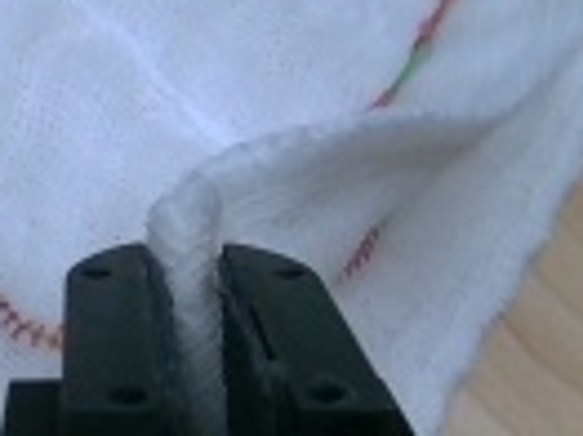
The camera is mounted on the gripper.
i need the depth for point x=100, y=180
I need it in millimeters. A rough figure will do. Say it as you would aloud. one hundred fifty-eight millimetres
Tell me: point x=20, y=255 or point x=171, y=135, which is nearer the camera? point x=20, y=255
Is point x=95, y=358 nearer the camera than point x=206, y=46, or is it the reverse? point x=95, y=358
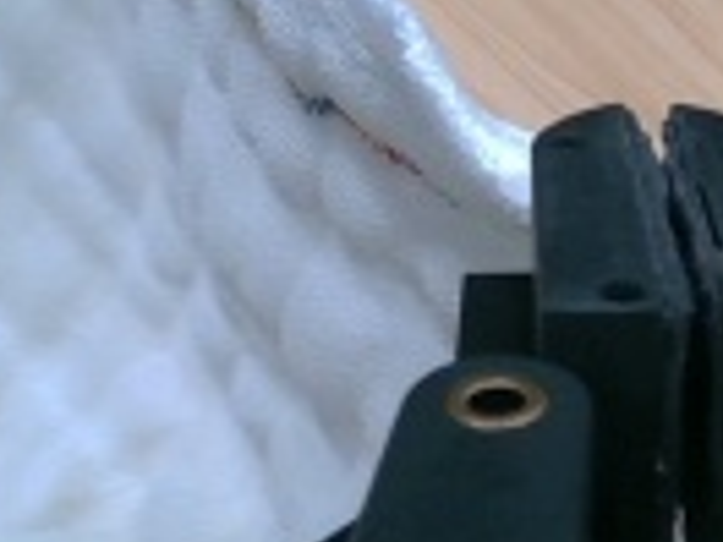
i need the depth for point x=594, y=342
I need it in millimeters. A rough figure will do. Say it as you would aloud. seventy-five millimetres
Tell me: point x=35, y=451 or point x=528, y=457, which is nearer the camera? point x=528, y=457
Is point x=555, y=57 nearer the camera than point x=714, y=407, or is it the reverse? point x=714, y=407
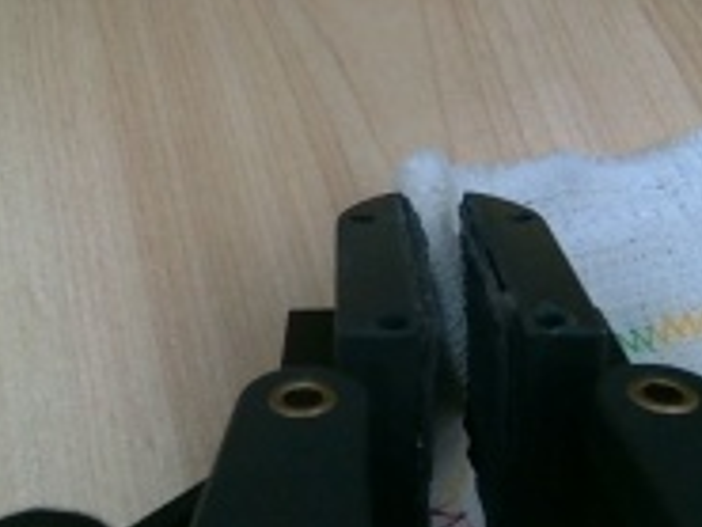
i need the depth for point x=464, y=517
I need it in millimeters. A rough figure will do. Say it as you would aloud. eighty-seven millimetres
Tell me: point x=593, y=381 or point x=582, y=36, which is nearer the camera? point x=593, y=381
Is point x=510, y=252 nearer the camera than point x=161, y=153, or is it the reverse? point x=510, y=252
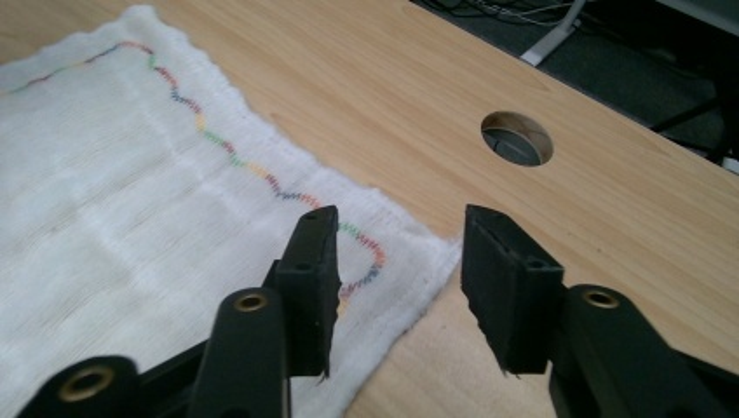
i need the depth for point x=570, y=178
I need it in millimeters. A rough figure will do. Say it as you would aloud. two hundred thirty-six millimetres
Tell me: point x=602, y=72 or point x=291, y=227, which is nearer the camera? point x=291, y=227
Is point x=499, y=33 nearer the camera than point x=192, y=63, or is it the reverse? point x=192, y=63
